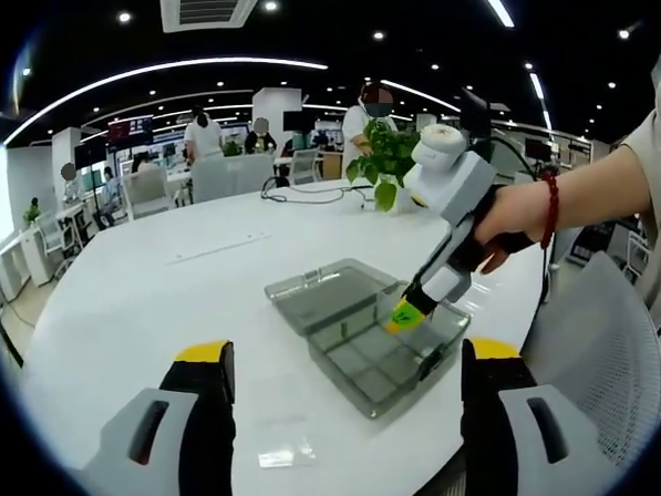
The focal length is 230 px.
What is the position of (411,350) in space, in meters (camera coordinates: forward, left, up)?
(0.252, -0.096, -0.125)

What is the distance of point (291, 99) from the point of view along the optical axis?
487.8 cm

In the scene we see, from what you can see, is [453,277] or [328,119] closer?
[453,277]

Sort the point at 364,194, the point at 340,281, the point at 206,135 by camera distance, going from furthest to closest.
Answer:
the point at 206,135 → the point at 364,194 → the point at 340,281

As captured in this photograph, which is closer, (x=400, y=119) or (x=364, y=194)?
(x=364, y=194)

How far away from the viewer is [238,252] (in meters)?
0.501

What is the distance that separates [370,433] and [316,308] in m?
0.170

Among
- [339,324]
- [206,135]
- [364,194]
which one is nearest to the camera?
[339,324]

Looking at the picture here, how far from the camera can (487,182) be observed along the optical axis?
0.486 feet

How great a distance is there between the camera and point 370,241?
0.544 meters

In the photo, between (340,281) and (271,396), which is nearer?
(271,396)

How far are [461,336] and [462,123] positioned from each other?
6.719 feet

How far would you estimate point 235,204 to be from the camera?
0.911 meters

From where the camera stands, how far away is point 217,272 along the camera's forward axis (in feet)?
1.386

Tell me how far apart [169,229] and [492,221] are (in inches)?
33.13

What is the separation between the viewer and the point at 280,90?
468.2cm

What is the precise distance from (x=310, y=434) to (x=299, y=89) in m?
6.319

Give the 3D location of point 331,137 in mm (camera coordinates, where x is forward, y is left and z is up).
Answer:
(5558, 2, 2838)

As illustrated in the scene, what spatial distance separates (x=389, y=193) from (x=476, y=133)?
1669 millimetres

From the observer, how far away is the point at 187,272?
41.7 centimetres

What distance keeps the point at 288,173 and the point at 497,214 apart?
3192mm

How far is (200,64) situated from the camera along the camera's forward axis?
2.958 m

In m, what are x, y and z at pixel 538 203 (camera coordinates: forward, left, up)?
(0.133, -0.172, 0.036)
